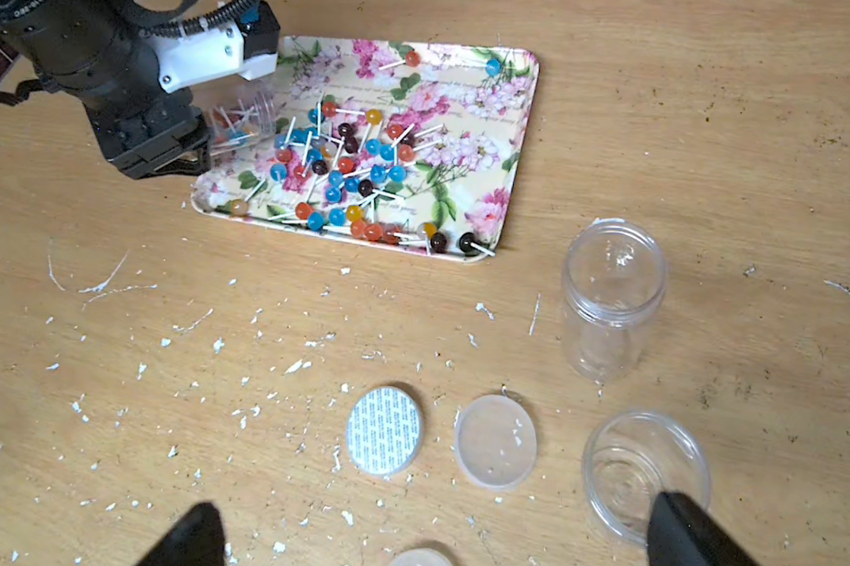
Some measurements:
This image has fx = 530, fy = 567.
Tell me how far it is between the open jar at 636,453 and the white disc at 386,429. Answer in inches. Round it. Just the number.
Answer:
6
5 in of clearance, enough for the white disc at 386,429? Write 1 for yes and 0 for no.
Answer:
1
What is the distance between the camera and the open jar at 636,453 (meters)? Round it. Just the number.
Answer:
0.34
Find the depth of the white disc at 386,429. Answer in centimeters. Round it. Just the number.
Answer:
37
